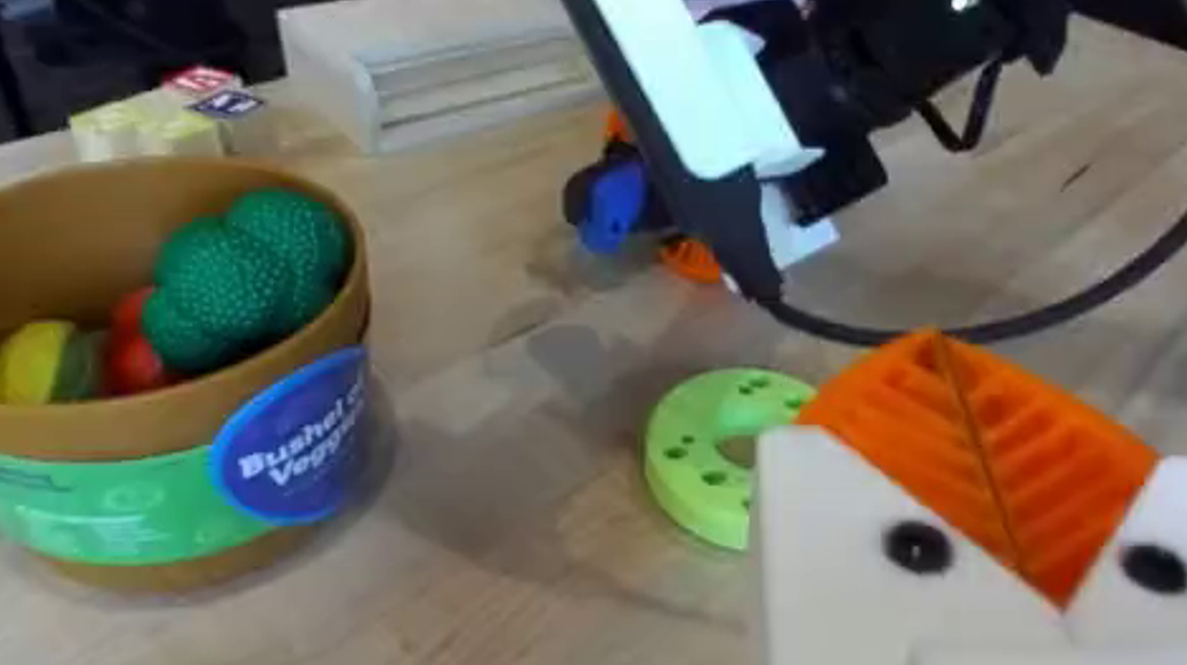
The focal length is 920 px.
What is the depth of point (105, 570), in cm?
29.1
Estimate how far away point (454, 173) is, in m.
0.549
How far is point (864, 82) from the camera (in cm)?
37.1
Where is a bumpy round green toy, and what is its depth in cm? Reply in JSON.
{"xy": [249, 264], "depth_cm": 29.3}
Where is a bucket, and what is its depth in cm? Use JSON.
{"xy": [125, 489], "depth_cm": 26.4}
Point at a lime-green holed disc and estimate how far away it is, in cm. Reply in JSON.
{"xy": [732, 403], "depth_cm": 38.7}
